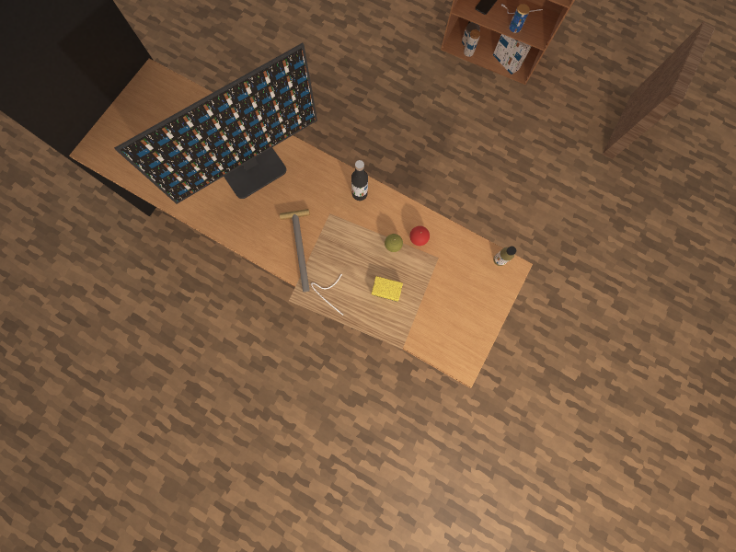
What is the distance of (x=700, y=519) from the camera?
6.256ft

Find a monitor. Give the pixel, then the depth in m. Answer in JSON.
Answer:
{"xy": [228, 132], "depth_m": 1.303}

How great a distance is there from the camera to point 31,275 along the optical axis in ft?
6.908

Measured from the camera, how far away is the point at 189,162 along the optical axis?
1315 millimetres

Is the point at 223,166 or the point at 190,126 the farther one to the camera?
the point at 223,166

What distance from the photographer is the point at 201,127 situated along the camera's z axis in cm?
121.4

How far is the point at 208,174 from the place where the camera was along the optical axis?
4.673ft

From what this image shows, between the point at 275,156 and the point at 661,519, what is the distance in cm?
239.6

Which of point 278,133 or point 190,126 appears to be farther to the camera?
point 278,133

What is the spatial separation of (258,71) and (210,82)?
146.8 centimetres

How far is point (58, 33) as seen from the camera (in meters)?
1.321

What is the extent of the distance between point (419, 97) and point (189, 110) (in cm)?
159.6

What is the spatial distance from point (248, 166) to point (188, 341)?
39.84 inches

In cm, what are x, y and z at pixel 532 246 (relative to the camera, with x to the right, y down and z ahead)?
(89.0, -16.2, 219.1)

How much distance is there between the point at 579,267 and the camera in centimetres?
216.9

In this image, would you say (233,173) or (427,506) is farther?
(427,506)

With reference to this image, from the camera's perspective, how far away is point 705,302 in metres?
2.139

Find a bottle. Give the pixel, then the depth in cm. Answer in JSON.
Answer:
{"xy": [504, 256], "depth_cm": 141.7}

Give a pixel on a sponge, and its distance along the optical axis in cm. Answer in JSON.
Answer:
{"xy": [386, 288], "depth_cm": 144.6}

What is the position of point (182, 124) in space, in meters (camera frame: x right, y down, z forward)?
(-0.533, -0.435, 1.162)
